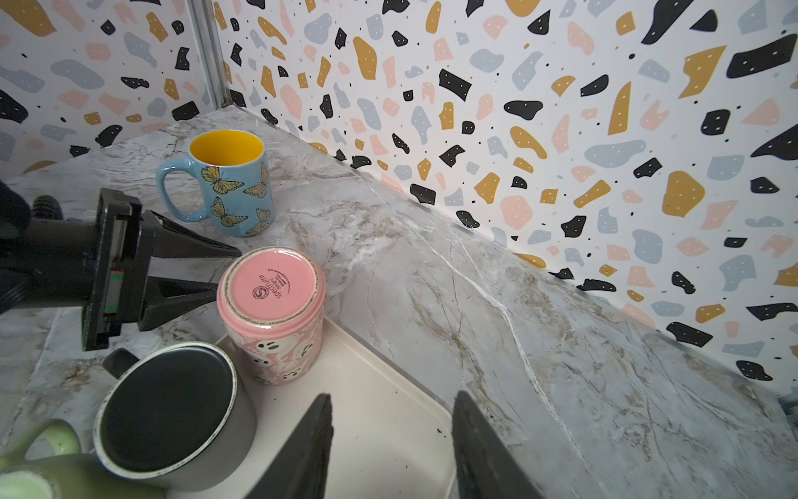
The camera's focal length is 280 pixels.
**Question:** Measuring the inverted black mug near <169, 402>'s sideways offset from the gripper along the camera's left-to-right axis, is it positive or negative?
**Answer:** Negative

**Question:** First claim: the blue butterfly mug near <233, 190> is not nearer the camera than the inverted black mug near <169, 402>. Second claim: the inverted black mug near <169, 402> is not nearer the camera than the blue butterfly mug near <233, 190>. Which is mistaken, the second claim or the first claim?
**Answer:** The second claim

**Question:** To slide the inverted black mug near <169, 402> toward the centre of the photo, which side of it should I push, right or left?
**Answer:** Left

